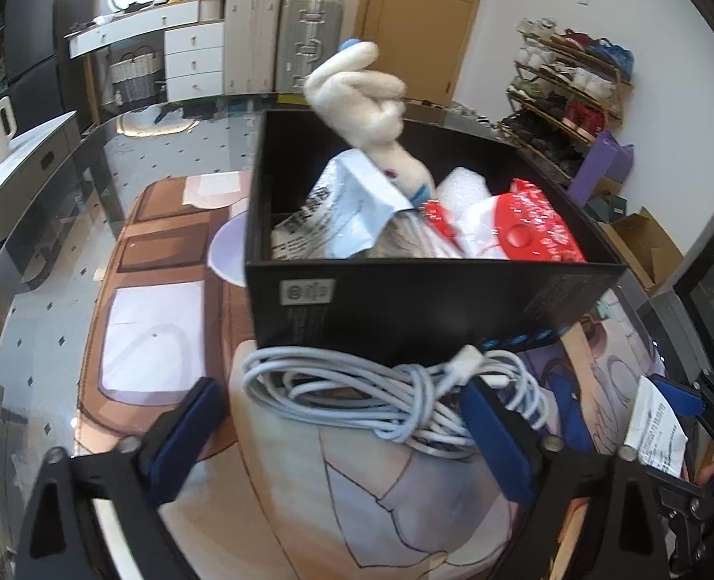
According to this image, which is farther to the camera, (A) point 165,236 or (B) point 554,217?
(A) point 165,236

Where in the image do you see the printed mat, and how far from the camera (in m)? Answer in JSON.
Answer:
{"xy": [156, 341], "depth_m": 0.122}

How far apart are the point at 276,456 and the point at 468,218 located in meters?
0.134

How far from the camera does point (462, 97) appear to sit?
6.783ft

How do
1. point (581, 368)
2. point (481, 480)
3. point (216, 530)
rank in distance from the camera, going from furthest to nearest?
point (581, 368), point (481, 480), point (216, 530)

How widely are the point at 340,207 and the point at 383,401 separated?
0.083 meters

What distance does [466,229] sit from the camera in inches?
5.24

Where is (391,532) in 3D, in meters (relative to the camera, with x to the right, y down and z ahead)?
(0.015, 0.094, 0.090)

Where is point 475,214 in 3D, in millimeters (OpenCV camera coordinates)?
(57, -36, 134)

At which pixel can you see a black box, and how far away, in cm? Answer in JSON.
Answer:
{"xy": [418, 301], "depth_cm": 8.9}

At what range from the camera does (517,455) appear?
6.4cm

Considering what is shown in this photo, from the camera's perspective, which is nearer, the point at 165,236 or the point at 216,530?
the point at 216,530

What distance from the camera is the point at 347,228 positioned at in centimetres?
12.1

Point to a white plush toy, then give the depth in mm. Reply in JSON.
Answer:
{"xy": [369, 98], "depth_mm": 121}

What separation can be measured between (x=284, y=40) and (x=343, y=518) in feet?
6.216

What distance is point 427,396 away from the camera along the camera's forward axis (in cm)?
10.5

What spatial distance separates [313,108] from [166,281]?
12.0 cm

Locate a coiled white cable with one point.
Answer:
(384, 390)

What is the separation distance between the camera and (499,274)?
3.51 inches

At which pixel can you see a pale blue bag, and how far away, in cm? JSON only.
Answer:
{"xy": [344, 212], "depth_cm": 12.4}

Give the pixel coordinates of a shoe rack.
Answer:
(573, 92)

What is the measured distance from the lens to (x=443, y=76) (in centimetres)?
201.7

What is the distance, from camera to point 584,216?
0.137 metres
